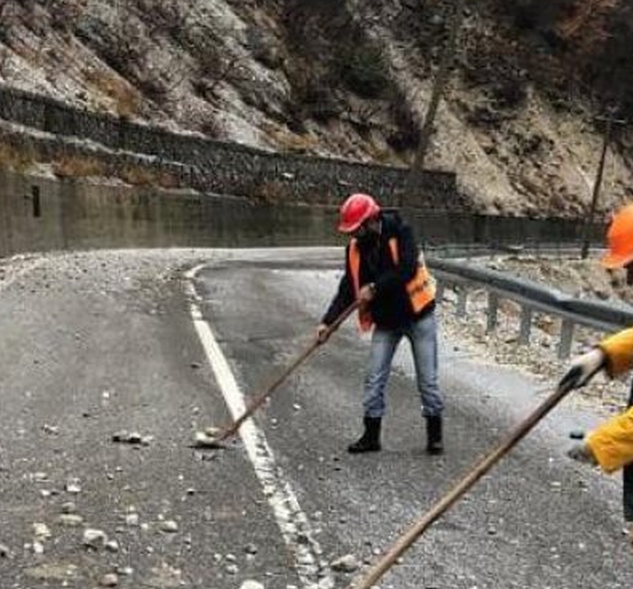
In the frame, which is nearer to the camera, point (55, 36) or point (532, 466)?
point (532, 466)

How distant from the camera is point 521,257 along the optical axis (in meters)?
37.0

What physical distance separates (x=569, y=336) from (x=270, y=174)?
28.9 meters

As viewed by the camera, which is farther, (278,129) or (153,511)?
(278,129)

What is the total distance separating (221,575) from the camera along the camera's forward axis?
213 inches

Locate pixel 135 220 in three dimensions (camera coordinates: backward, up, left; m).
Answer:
(-31.53, 2.05, 5.12)

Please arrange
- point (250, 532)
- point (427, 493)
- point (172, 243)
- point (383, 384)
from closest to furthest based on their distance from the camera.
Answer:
point (250, 532) → point (427, 493) → point (383, 384) → point (172, 243)

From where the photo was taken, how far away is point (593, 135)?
61826mm

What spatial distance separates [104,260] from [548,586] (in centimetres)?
1953

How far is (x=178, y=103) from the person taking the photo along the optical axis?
42094 mm

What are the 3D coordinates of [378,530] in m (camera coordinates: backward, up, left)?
(-6.29, -1.35, -0.36)

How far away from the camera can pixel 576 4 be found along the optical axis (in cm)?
6454

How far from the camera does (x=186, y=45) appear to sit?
1767 inches

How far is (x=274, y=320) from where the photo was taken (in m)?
15.6

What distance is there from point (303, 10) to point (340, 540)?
1924 inches

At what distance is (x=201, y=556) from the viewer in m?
5.65

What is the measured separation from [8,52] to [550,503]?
28.9 m

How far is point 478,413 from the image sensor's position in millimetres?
10263

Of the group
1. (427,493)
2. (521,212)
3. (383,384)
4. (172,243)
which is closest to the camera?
(427,493)

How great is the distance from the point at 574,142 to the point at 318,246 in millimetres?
23198

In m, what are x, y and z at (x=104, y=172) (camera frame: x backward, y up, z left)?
(-31.04, 3.34, 5.88)

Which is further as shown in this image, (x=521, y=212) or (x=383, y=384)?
(x=521, y=212)

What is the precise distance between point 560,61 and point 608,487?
58635 mm
